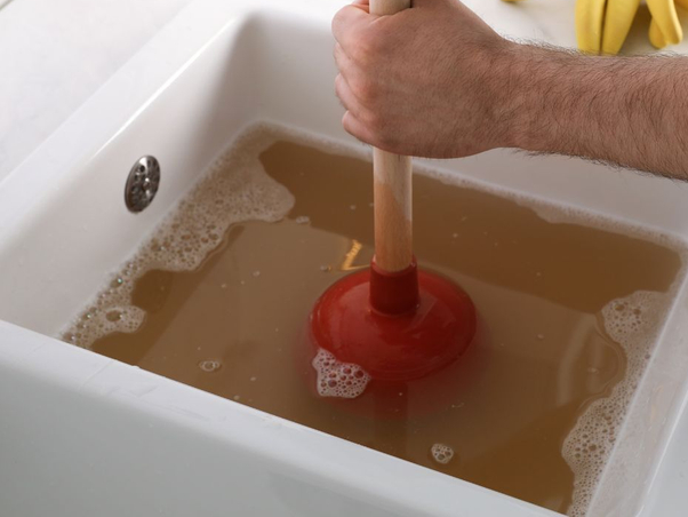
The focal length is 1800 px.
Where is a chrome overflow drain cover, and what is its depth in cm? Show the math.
Pixel: (142, 184)
Opposite edges: (133, 212), (151, 156)
Span in pixels = √((151 - 133)² + (212 - 156)²) = 59 px
True span ≈ 4.3 cm
Distance from the camera = focal length · true span / span in pixels = 1800 · 4.3 / 59 = 131.2 cm
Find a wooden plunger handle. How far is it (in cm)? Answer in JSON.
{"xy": [382, 161], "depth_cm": 115.1}
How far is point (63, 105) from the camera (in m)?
1.33
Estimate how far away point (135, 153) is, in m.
1.29
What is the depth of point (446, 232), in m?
1.35
